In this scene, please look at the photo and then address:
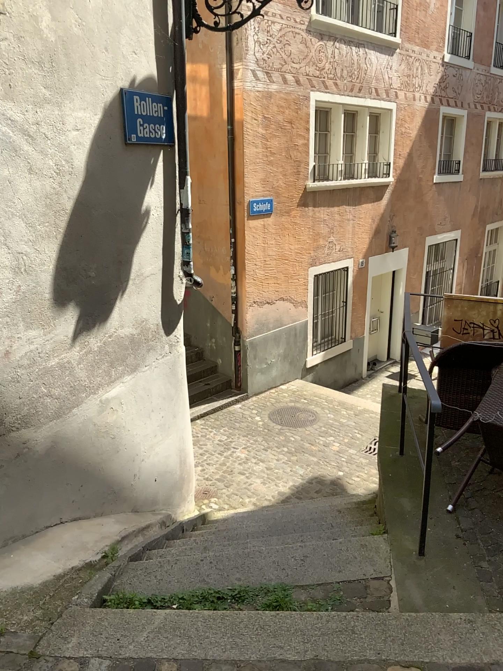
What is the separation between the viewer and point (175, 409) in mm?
4293

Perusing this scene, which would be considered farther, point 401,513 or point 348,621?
point 401,513

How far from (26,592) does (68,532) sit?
2.02 ft

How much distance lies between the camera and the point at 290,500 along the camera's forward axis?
4500 mm

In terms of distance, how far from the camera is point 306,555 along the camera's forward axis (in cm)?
294

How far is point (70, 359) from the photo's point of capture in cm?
313

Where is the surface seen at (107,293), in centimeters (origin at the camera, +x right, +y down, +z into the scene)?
(-87, -24, 333)

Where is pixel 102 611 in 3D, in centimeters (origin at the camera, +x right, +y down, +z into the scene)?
(-65, 120, 242)

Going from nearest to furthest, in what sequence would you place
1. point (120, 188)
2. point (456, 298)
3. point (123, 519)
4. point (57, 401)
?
point (57, 401), point (120, 188), point (123, 519), point (456, 298)

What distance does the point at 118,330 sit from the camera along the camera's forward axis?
3506mm

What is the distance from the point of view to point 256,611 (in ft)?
8.09

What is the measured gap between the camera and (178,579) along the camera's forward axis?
9.05 ft

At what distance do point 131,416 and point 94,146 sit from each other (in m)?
1.73

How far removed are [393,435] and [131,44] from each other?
3179 mm

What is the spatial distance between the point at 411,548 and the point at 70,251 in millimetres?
2429

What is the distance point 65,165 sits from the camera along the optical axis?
288 cm

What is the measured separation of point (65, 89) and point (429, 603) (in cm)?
302

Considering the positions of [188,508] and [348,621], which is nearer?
[348,621]

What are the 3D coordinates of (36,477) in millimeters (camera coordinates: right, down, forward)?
(-1173, 779, 3031)

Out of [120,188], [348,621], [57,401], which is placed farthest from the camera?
[120,188]

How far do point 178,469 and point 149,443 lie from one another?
0.49 meters

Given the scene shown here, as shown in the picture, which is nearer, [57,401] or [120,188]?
[57,401]

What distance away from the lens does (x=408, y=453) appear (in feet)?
13.3
